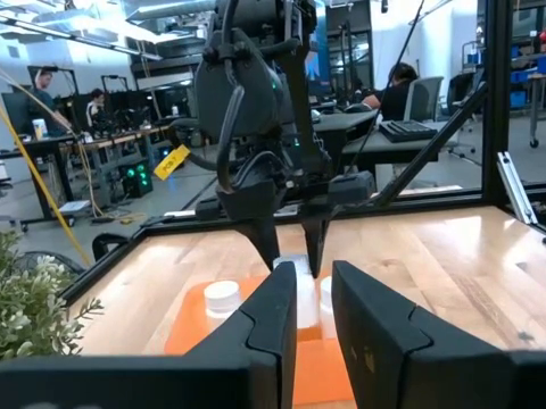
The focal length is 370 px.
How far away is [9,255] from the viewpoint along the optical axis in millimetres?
243

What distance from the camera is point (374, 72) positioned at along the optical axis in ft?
13.397

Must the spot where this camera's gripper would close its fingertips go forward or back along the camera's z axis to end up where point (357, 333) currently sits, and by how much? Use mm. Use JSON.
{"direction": "back", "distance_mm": 29}

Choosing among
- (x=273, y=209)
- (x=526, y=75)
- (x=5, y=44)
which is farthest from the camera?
(x=5, y=44)

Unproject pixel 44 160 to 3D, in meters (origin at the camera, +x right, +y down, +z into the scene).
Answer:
(-2.339, -0.449, 3.770)

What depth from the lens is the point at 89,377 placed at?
0.034 metres

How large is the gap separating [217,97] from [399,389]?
24.1 centimetres

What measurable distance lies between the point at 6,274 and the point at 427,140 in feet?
3.609

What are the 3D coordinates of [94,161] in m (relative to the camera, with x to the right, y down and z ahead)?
(-1.830, -0.438, 3.787)

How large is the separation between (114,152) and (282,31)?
420.1cm

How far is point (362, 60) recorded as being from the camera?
405.6 centimetres

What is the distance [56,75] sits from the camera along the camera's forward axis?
13.473 ft

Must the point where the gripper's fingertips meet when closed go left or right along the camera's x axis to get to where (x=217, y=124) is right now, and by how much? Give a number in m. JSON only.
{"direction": "left", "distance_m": 0.051}

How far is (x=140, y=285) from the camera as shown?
577 millimetres

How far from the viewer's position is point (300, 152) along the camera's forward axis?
348mm

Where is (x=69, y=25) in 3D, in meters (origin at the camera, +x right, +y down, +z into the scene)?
(-2.386, -2.104, 4.323)

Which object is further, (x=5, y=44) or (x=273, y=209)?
(x=5, y=44)

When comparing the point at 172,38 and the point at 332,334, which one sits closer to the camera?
the point at 332,334

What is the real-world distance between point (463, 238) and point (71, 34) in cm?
500.8

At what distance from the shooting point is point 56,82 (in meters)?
4.137

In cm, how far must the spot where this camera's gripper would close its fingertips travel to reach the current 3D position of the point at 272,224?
28.5

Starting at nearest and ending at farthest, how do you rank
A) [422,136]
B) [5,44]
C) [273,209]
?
[273,209] < [422,136] < [5,44]

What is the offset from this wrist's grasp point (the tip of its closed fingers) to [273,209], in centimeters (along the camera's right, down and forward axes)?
(-1.1, -1.6, 19.7)

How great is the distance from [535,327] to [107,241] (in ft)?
2.345

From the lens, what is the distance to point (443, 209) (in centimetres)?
72.9

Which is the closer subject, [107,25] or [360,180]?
[360,180]

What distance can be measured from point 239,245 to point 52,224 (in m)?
3.880
